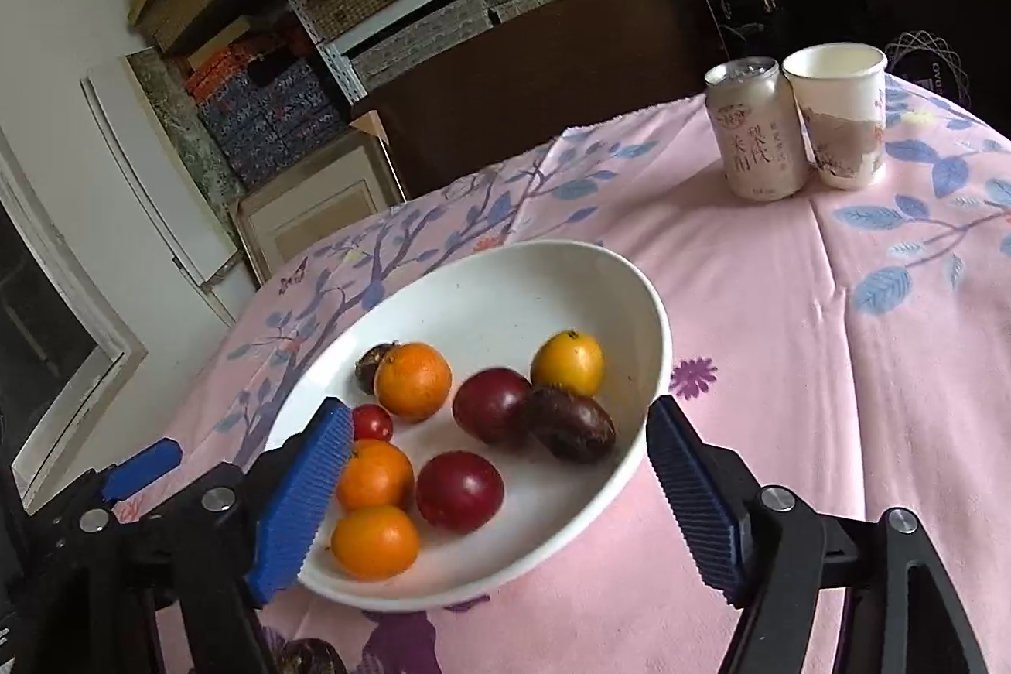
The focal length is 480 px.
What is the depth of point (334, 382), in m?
0.330
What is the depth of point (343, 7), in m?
1.026
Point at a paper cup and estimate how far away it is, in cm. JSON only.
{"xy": [839, 81], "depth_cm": 20.7}
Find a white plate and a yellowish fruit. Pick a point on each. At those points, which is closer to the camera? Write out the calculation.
White plate: pixel (487, 308), depth ≈ 33.7 cm
Yellowish fruit: pixel (568, 360), depth ≈ 21.5 cm
Comparison: 21.5 < 33.7
Answer: yellowish fruit
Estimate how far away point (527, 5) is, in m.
1.011
